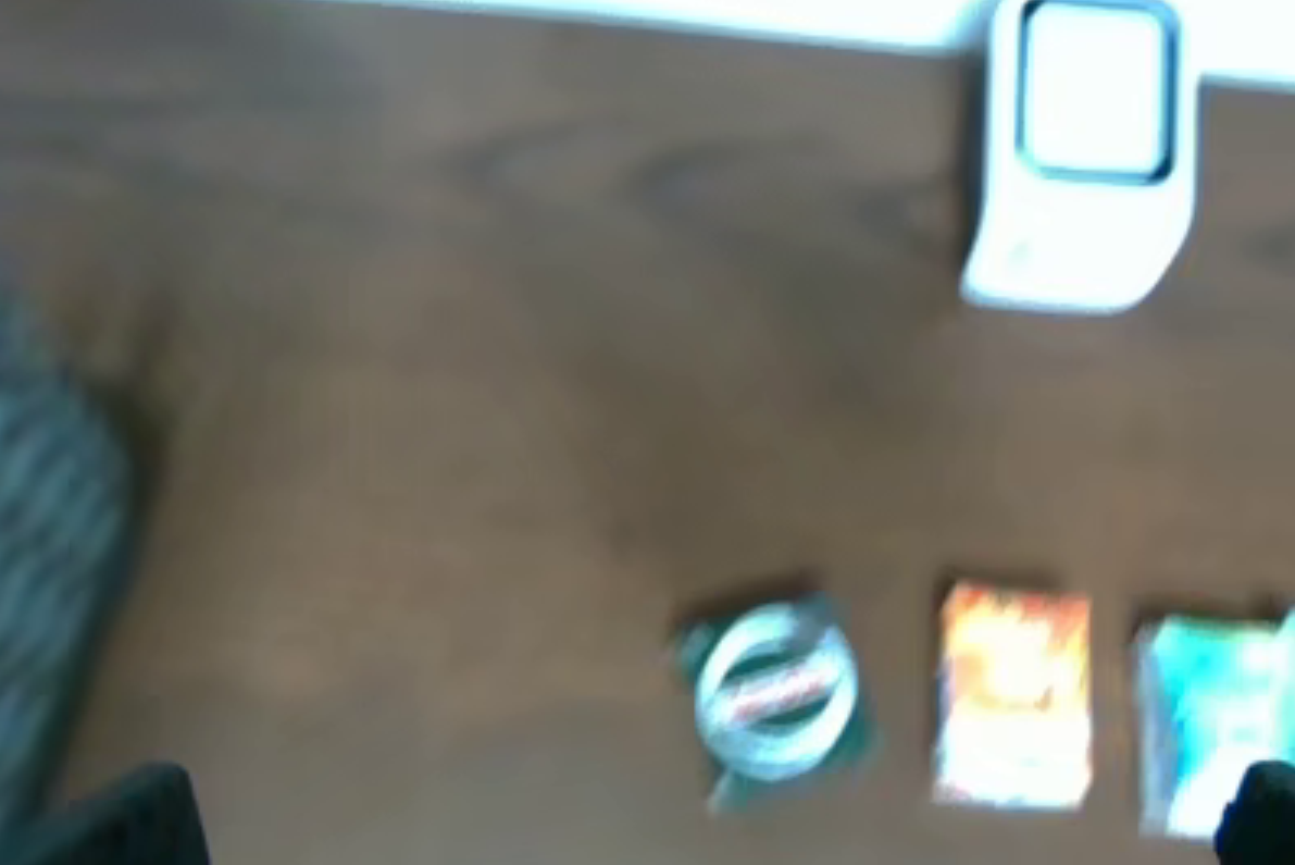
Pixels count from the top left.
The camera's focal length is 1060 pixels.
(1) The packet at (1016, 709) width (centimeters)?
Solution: About 5.6 centimeters.
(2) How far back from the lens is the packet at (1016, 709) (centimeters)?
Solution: About 39.9 centimeters.
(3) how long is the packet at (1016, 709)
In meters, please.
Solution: About 0.082 meters.
